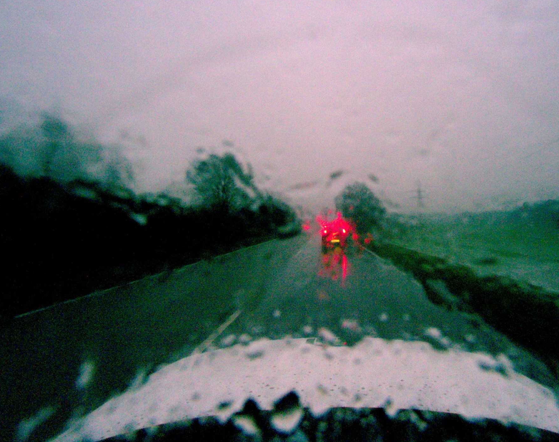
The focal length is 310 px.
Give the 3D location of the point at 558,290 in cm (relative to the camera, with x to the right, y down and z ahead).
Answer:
(1709, 423, 1629)

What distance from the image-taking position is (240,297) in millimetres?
6698

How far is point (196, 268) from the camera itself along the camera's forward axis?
11.8 metres

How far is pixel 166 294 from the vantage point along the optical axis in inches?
284

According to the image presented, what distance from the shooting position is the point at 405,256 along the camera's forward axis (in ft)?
42.1

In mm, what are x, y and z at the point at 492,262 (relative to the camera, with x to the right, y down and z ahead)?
(22009, 4234, 28438)

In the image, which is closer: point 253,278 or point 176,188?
point 253,278

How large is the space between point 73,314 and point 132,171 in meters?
13.8

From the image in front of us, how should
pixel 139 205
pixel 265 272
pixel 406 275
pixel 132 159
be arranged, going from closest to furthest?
pixel 406 275, pixel 265 272, pixel 132 159, pixel 139 205

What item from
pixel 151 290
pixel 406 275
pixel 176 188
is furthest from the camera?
pixel 176 188

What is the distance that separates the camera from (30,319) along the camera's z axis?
619cm

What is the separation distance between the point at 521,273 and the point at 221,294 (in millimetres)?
25590

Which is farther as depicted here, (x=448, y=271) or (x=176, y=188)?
(x=176, y=188)

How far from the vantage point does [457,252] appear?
125ft

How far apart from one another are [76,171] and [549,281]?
1185 inches

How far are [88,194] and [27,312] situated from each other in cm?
1161

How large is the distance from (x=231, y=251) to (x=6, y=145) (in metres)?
10.0

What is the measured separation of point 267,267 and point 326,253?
750cm

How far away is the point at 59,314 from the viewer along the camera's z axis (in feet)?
20.3

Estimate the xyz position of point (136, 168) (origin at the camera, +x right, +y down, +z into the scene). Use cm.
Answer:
(-787, -291, 1876)

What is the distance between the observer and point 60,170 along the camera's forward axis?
55.0 ft

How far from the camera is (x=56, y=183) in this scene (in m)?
16.7

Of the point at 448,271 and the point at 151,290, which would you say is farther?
the point at 448,271
